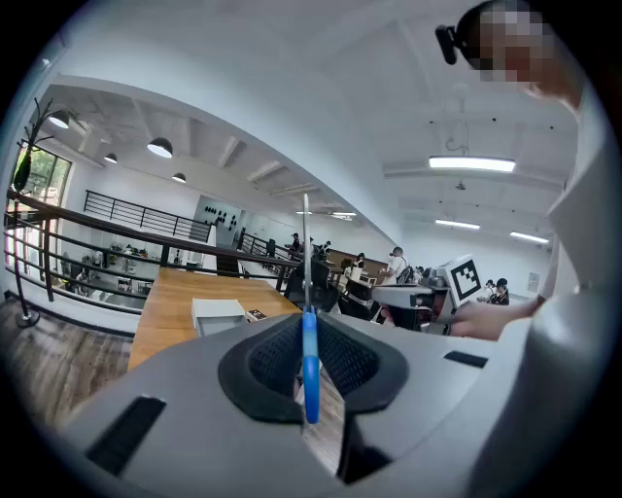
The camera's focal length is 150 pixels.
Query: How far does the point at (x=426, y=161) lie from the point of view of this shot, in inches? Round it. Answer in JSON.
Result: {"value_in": 95}
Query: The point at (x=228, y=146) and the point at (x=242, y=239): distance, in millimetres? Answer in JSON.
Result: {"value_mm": 3915}
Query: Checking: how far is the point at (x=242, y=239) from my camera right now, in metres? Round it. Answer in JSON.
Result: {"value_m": 6.35}
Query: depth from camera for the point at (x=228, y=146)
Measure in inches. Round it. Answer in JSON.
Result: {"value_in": 145}
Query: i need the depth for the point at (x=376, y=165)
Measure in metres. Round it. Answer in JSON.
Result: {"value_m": 3.05}
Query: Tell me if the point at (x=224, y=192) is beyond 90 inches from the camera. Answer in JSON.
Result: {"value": true}
